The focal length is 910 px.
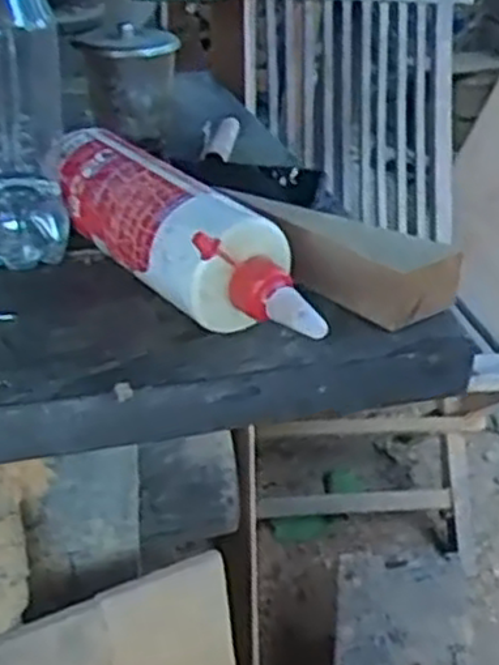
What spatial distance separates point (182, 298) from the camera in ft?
1.579

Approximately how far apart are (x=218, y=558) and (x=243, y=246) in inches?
15.79

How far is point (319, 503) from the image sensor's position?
160.5cm

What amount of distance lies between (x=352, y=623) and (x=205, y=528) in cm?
27.9

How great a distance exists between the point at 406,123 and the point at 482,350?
0.496m

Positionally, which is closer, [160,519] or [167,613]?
[167,613]

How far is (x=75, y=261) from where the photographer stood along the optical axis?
0.581m

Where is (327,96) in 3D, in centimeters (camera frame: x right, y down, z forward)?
(13.5, -41.1, 157.4)

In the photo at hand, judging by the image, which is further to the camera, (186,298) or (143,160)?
(143,160)

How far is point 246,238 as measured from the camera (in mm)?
478

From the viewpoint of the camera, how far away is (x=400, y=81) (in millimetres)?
1591

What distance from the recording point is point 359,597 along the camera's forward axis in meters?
1.290

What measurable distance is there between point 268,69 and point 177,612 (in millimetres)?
1167

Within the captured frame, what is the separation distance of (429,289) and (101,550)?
1.499ft

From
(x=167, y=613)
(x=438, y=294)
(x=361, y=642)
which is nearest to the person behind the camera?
(x=438, y=294)

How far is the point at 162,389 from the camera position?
45.9cm

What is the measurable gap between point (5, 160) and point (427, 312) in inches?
11.15

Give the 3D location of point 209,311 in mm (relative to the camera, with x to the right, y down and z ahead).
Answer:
(-21, -11, 479)

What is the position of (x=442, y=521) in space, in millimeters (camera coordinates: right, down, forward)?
(336, 330, 1608)

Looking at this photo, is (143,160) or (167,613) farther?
(167,613)

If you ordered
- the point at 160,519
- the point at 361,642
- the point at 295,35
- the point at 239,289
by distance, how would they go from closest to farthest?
the point at 239,289
the point at 160,519
the point at 361,642
the point at 295,35

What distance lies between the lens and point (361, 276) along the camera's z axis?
522 mm

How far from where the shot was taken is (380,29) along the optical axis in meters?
1.566
